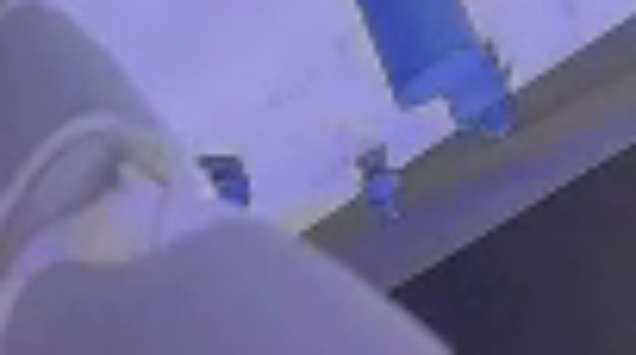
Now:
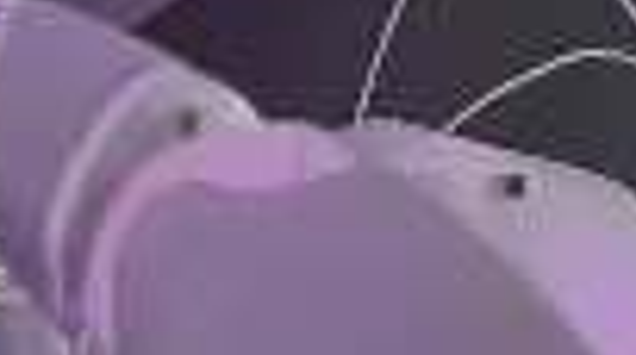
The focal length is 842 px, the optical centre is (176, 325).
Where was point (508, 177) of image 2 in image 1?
out of view
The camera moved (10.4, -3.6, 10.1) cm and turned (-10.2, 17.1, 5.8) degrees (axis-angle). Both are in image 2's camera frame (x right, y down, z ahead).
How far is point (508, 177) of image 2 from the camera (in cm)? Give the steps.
In image 1: out of view, so can't triangulate
Depth ~ 34.1 cm
